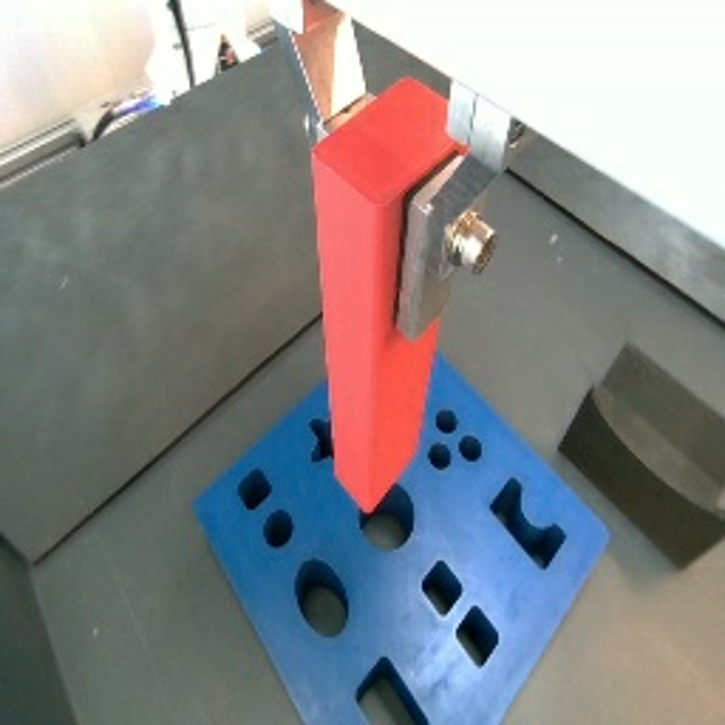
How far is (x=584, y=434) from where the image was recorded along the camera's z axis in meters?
0.387

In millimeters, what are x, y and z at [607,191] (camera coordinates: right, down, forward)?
(314, -162, 544)

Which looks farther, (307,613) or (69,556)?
(69,556)

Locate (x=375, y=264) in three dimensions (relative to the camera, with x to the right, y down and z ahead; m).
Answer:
(0.006, -0.021, 0.125)

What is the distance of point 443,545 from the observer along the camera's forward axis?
331mm

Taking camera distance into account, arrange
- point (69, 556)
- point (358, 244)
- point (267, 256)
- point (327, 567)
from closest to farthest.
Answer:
point (358, 244) → point (327, 567) → point (69, 556) → point (267, 256)

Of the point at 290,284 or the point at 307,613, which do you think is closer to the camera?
the point at 307,613

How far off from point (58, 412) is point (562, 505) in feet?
1.355

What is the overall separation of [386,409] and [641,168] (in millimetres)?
121

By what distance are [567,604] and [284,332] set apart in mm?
322

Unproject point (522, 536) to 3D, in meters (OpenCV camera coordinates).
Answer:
(0.135, 0.103, 0.354)

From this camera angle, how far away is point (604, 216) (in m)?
0.547

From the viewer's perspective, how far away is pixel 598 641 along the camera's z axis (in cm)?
34.4

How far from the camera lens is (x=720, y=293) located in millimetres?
478

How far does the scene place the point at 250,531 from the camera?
0.338m

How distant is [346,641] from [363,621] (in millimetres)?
15

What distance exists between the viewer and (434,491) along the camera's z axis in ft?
1.152

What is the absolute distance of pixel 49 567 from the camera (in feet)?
1.242

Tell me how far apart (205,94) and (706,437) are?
51.6cm

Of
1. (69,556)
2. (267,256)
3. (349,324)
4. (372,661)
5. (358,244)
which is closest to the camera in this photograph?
(358,244)

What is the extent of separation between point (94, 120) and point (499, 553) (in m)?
0.786

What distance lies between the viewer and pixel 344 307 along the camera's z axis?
0.148m

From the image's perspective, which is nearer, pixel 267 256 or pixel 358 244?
pixel 358 244
